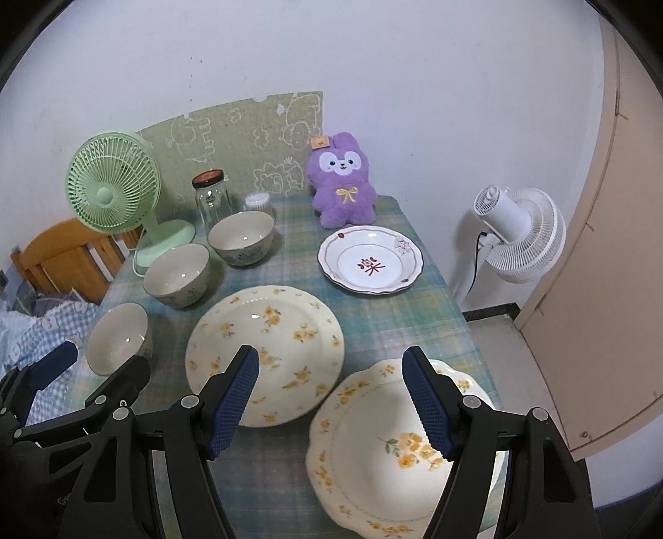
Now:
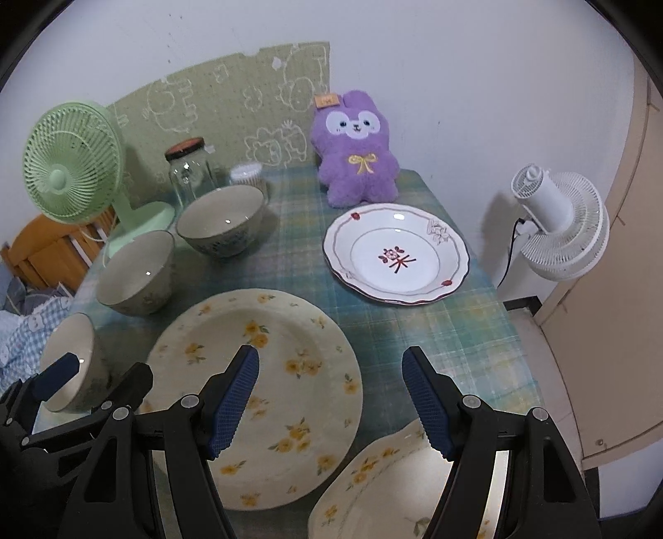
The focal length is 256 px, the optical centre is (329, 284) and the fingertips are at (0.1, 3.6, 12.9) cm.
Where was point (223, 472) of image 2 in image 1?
[252, 403]
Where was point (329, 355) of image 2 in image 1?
[322, 325]
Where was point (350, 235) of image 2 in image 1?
[337, 249]
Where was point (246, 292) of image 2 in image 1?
[264, 287]
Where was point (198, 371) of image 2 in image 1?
[229, 342]
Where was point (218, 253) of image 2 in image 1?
[241, 261]
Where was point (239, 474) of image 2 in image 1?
[262, 404]
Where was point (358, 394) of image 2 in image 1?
[341, 346]
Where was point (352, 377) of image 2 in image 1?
[337, 337]
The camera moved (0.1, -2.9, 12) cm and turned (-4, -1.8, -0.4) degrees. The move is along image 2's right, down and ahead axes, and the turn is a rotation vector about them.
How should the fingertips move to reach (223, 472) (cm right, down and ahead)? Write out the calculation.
Match in image 1: (252, 403)
Lens distortion: too large to triangulate
Estimated depth ≈ 14.3 cm
Right of the camera ≈ -8.1 cm
Down from the camera ≈ 14.4 cm
From the fingertips = (right, down, depth) - fingertips = (-8.1, 14.4, 14.3) - (0.1, 3.6, 12.9) = (-8.2, 10.8, 1.4) cm
Would the fingertips close on that exact spot? no
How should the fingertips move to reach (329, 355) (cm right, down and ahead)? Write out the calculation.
Match in image 1: (322, 325)
Lens distortion: small
Without the rotation = (322, 325) rotated by (4, 1.8, 0.4) degrees = (330, 307)
Disparity in y = 307 - 355 = -48 px
Pixels from centre = 307 - 284 = 23 px
Depth = (focal length · move down - pixels from centre · move ahead) / disparity = (256 · (-2.9) - 23 · 12) / (-48) = (-742.4 - 276) / (-48) = -1018.4 / (-48) = 21.2 cm
Right of the camera = (x - centre x) · depth / focal length = (329 - 329) · 21.2 / 256 = 0.0 cm
Down from the camera = (y - centre y) · depth / focal length = (355 - 284) · 21.2 / 256 = 5.9 cm
From the fingertips = (right, down, depth) - fingertips = (0.0, 5.9, 21.2) - (0.1, 3.6, 12.9) = (-0.1, 2.3, 8.3) cm
Would the fingertips close on that exact spot? no
